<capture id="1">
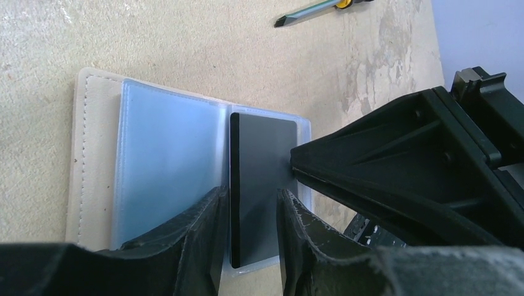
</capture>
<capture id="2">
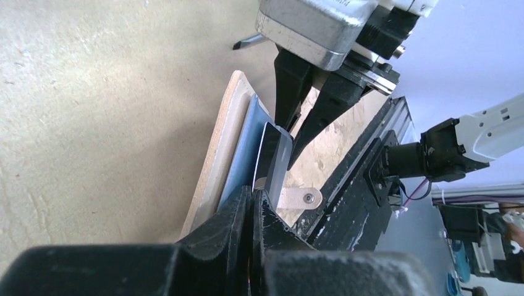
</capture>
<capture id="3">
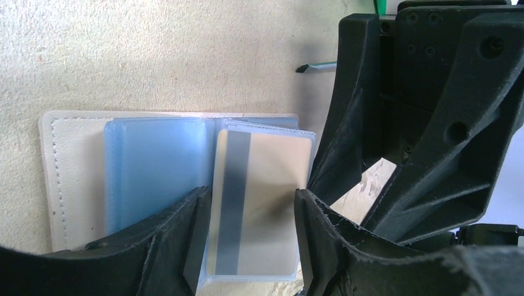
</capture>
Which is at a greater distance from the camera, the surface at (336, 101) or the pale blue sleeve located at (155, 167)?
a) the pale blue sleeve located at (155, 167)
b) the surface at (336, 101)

b

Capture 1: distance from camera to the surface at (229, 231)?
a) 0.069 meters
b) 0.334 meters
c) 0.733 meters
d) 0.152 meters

d

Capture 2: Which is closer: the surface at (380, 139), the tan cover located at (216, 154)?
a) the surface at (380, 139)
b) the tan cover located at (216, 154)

b

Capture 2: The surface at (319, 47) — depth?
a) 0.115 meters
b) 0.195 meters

a

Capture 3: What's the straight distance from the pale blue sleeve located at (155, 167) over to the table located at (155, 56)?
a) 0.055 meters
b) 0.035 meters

a

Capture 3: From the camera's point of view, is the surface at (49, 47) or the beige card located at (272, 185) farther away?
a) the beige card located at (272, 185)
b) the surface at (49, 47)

a

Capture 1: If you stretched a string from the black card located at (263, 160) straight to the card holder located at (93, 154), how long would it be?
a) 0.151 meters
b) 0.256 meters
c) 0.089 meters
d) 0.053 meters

c

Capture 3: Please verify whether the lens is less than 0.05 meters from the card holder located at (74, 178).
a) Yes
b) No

b

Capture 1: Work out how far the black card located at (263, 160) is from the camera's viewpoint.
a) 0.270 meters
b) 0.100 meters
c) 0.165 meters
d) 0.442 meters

c

